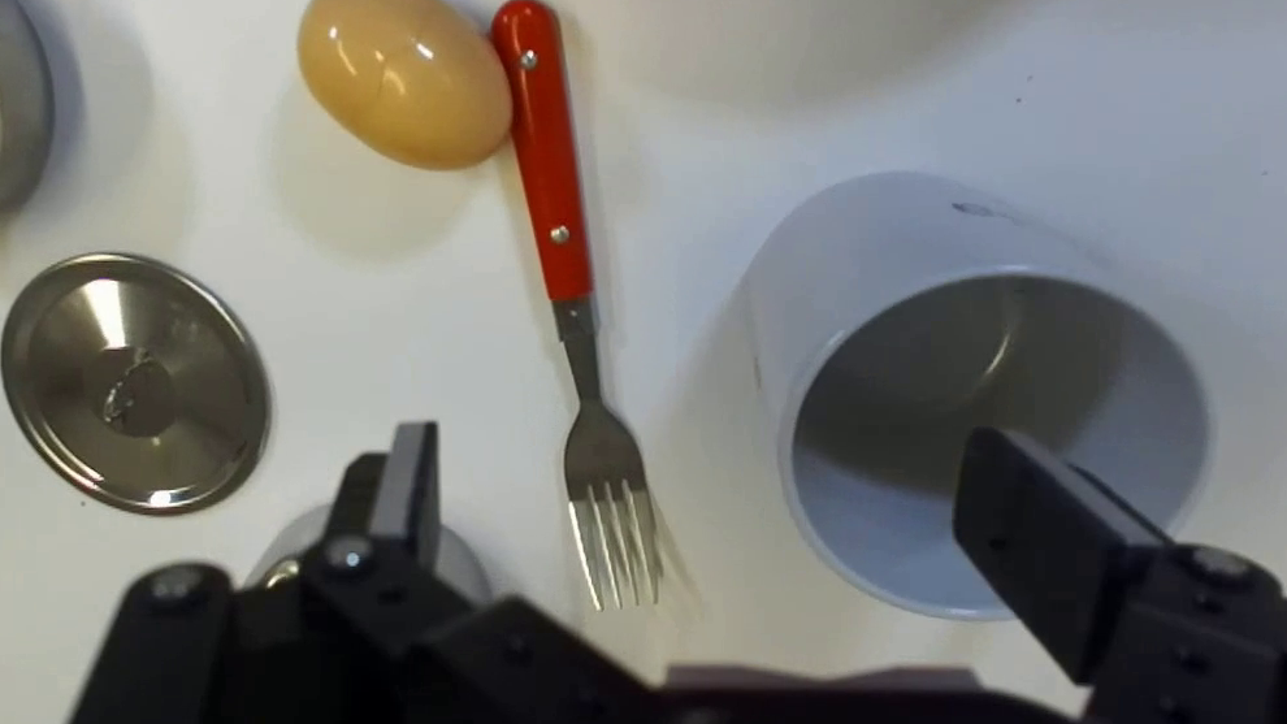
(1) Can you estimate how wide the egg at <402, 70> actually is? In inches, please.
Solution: approx. 1.7in
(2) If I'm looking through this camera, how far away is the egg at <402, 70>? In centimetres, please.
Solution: approx. 24.7cm
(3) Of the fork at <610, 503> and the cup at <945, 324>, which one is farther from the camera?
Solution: the fork
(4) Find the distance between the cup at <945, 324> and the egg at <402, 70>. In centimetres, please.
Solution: approx. 16.9cm
